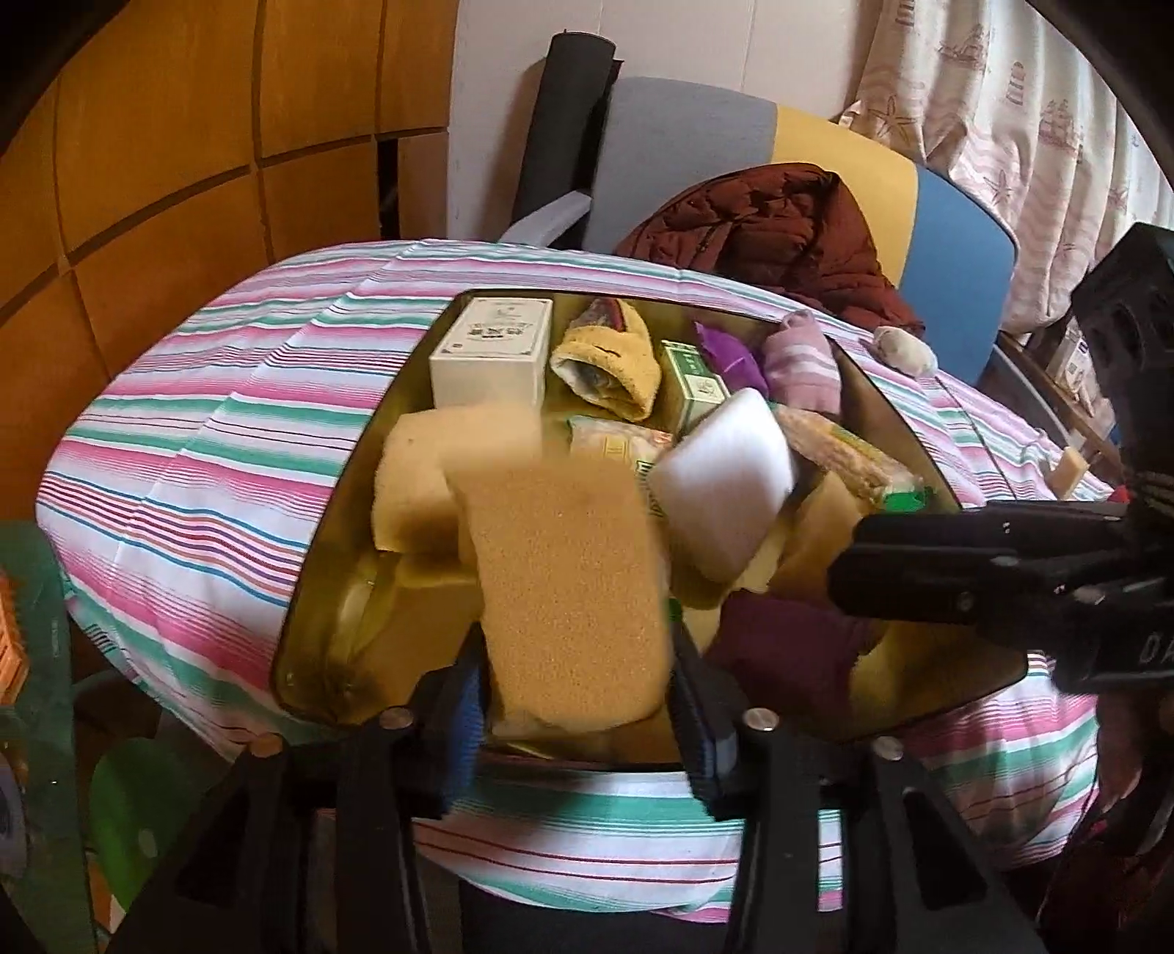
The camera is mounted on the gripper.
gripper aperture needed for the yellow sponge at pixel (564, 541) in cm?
3.8 cm.

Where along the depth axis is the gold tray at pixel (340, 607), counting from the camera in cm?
14.5 cm.

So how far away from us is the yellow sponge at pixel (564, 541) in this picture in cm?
9.7 cm.

